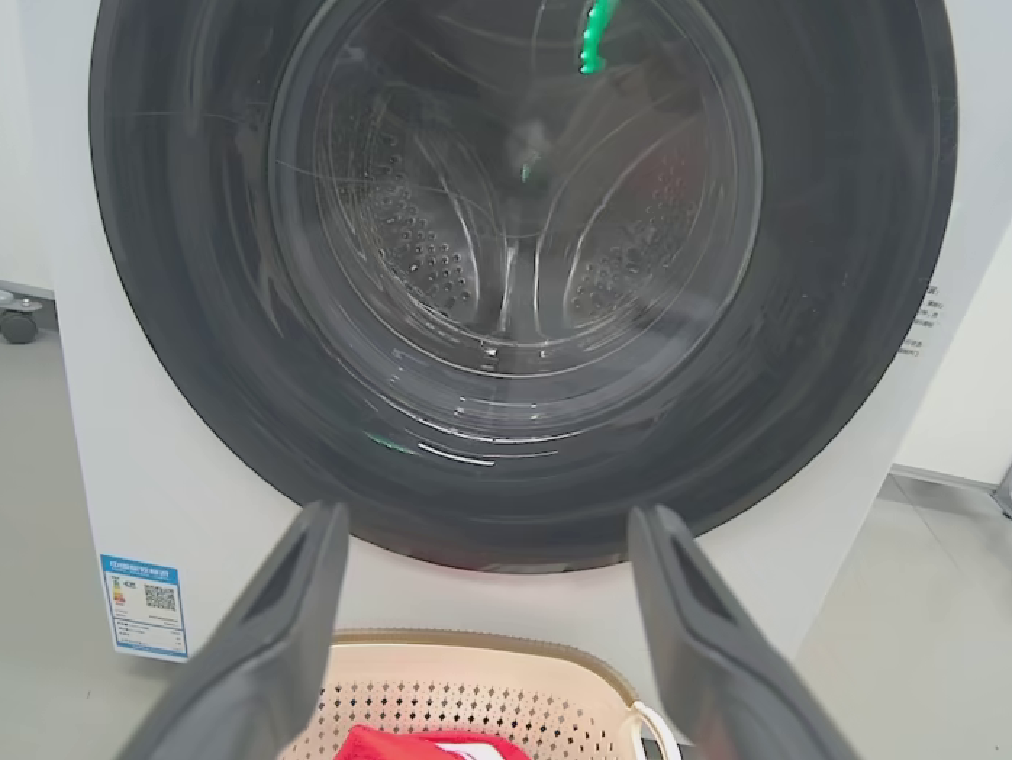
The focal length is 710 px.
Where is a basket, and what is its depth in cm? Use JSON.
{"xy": [522, 691], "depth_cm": 52.6}
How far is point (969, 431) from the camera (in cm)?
108.8
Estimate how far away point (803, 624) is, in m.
0.520
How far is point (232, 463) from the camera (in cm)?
50.0
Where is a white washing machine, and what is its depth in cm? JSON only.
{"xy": [535, 176], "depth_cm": 43.6}
